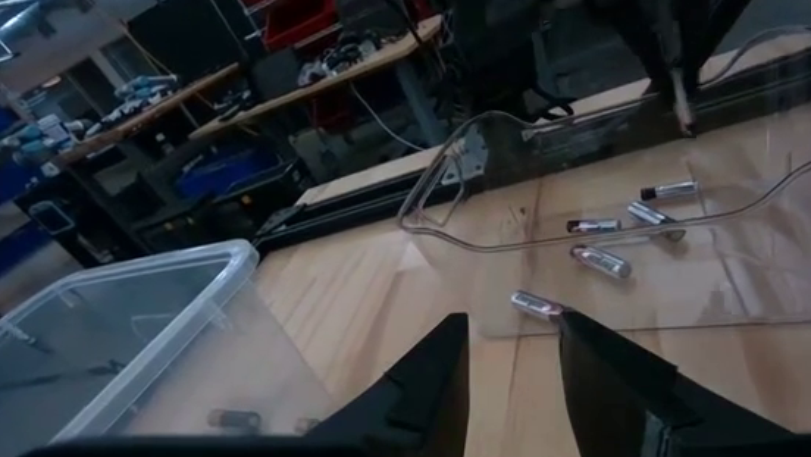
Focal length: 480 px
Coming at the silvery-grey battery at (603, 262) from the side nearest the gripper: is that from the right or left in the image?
left

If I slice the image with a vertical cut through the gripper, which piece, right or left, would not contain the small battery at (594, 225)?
left

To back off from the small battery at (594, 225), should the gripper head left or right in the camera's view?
left

